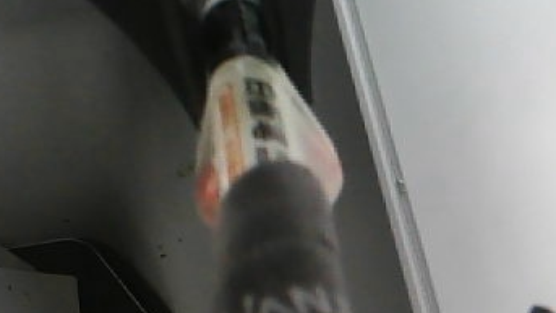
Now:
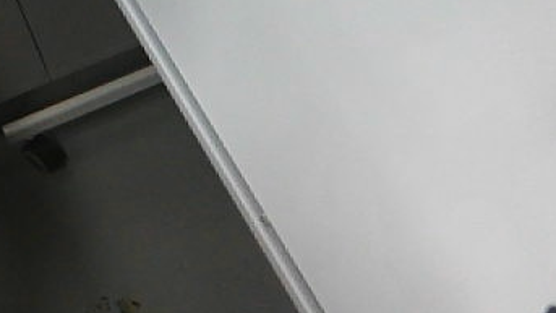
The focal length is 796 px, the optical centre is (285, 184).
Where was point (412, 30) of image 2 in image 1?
out of view
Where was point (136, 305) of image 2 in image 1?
hidden
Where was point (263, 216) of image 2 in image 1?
[401, 183]
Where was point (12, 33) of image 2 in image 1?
out of view
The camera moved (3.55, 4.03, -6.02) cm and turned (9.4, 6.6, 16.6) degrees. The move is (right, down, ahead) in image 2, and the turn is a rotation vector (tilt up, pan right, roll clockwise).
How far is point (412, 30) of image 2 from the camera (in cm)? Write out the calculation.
In image 1: out of view, so can't triangulate
Depth by eye ~ 39.8 cm
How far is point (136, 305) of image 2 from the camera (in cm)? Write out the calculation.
In image 1: hidden, so can't triangulate
Depth by eye ~ 116.6 cm
